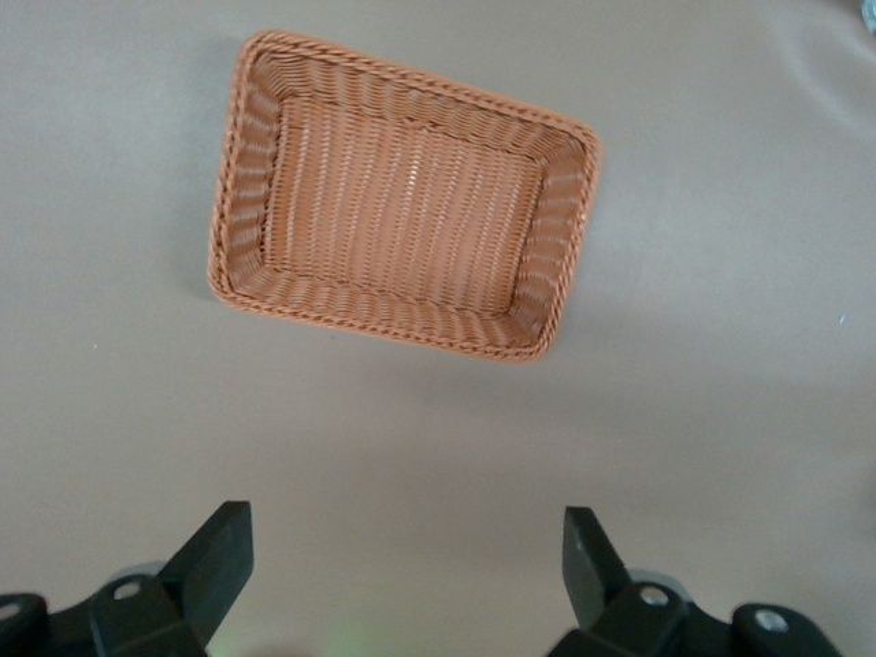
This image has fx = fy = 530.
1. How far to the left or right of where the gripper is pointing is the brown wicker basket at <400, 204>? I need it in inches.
left 1.3 inches
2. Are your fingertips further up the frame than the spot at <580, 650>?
yes
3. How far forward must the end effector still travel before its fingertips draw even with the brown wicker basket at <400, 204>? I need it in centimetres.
~39.9 centimetres
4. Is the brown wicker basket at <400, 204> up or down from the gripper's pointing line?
up
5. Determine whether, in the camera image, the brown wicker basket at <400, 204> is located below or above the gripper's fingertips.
above
